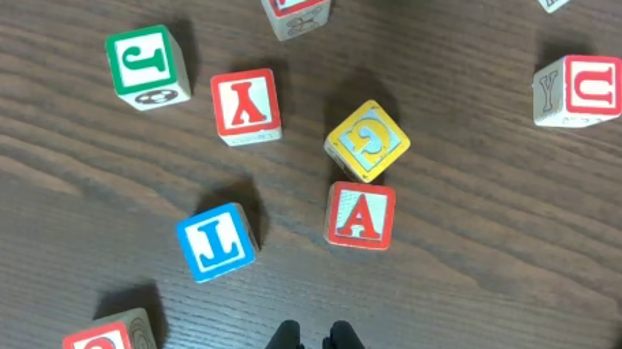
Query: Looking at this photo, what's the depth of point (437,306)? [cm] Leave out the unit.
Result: 23.9
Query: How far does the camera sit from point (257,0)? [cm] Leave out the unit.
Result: 25.0
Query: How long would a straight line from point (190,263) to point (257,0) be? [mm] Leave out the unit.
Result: 148
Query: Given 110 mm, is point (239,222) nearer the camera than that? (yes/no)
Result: No.
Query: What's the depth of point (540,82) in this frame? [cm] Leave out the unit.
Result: 24.3
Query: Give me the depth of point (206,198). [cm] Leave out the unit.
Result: 24.0
